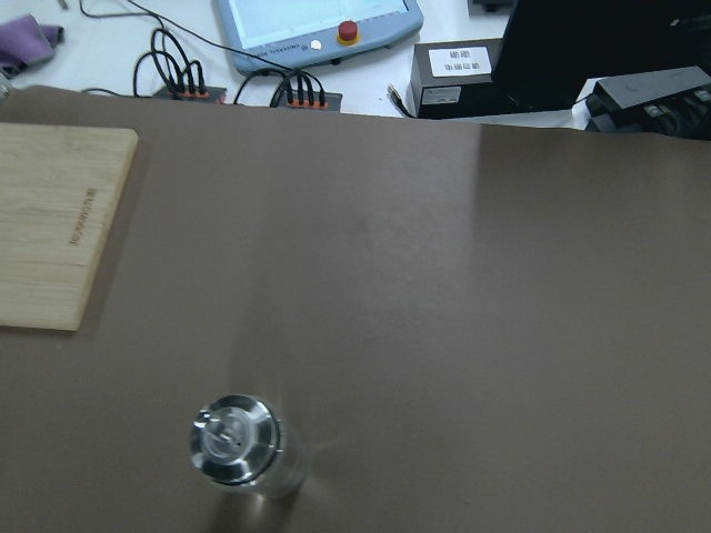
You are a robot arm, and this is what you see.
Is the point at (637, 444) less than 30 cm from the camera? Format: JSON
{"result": false}
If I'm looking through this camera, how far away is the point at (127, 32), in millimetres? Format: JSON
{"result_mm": 823}
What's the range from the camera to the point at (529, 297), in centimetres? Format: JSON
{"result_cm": 51.7}
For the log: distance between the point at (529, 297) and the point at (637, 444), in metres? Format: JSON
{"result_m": 0.161}
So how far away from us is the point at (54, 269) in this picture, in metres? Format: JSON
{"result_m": 0.517}
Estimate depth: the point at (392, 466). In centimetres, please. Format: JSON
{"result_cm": 45.1}
